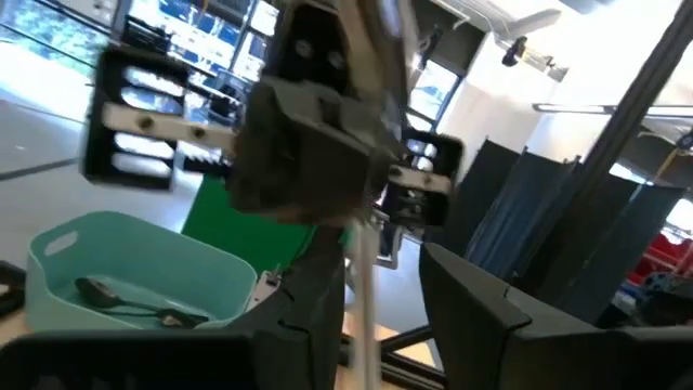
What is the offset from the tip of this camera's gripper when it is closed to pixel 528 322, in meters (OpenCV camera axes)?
(0.021, 0.002, -0.049)

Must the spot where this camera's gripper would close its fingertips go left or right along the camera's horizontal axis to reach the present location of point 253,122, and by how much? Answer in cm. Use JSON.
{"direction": "left", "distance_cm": 5.0}

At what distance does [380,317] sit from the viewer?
258.6cm

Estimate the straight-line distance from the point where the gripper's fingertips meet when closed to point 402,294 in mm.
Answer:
3202

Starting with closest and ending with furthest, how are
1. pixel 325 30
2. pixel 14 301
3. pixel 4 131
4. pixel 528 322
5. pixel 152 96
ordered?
pixel 528 322
pixel 152 96
pixel 325 30
pixel 14 301
pixel 4 131

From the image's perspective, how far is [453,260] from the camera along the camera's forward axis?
0.299ft

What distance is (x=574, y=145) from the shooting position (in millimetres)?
4106

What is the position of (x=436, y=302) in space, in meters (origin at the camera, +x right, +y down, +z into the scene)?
(0.022, 0.027, 0.090)

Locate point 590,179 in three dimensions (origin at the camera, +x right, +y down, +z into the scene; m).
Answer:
(0.415, -0.033, 0.599)

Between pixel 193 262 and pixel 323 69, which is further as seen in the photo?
pixel 193 262

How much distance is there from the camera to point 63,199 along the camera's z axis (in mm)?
2227

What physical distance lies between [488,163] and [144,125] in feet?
15.595

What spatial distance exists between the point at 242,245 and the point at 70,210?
1.197 m

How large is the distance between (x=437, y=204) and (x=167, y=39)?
468.0 cm

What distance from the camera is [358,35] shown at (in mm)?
163

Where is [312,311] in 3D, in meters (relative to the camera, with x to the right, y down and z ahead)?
(-0.007, 0.021, 0.065)

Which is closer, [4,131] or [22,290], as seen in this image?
[22,290]

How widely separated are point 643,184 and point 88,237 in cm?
327.1

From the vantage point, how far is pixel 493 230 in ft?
13.562

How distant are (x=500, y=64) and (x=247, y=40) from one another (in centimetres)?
323.3

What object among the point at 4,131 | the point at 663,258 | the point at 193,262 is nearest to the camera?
the point at 193,262

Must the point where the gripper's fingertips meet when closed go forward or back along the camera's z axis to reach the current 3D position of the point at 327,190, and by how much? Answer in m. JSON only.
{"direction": "forward", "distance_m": 0.020}

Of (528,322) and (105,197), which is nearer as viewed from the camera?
(528,322)

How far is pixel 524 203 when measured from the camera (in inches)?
147.97

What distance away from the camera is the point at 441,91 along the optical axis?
15.434 feet

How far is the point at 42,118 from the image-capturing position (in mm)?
3221

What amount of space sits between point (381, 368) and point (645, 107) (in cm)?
64.8
